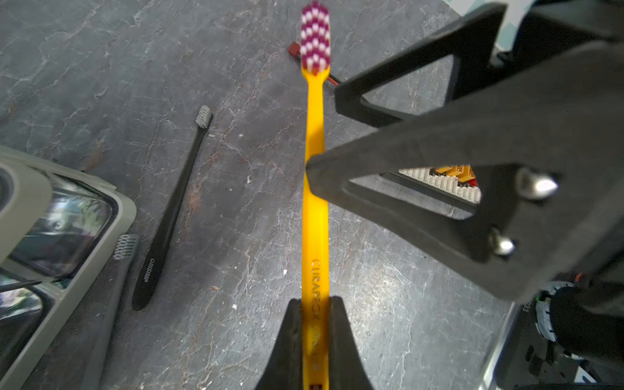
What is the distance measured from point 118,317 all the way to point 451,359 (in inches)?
12.39

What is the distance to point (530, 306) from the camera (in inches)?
9.38

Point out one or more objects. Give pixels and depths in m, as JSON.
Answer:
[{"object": "yellow toothbrush", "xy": [315, 237], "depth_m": 0.107}, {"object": "black toothbrush", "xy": [171, 219], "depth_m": 0.205}]

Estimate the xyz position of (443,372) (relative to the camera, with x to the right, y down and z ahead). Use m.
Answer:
(0.128, 0.172, 0.217)

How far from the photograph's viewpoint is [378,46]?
0.290 meters

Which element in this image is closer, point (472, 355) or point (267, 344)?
point (267, 344)

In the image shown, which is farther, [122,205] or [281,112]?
[281,112]

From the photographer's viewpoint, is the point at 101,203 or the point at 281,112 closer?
the point at 101,203

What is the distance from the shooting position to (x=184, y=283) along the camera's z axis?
0.653 ft

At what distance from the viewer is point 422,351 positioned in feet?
0.716

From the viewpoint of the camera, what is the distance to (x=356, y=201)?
8.4 centimetres

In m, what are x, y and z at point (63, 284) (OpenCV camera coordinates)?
(-0.199, 0.071, 0.172)

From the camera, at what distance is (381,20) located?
0.300 metres

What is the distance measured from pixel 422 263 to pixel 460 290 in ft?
0.164

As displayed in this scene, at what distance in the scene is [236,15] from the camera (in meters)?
0.266

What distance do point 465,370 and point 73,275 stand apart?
1.203ft

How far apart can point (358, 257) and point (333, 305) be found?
147mm

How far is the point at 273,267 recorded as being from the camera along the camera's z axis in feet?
0.699
